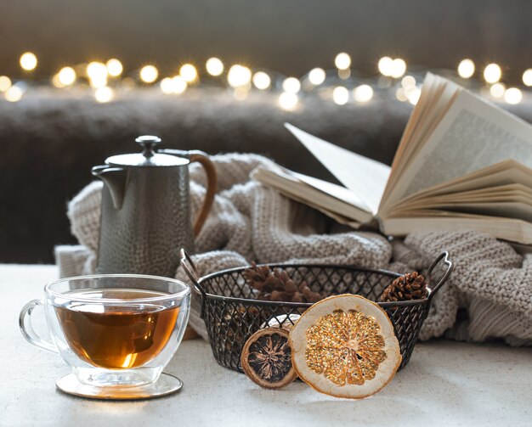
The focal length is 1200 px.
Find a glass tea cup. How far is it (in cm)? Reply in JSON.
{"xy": [112, 325], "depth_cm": 87.6}
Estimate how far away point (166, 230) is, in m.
1.079
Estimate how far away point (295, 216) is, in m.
1.190
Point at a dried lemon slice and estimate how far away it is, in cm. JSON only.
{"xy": [345, 347], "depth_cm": 87.8}
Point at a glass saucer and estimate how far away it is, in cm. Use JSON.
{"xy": [118, 391], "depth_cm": 87.9}
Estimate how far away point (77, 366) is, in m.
0.897
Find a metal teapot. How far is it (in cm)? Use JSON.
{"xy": [148, 210], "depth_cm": 106.8}
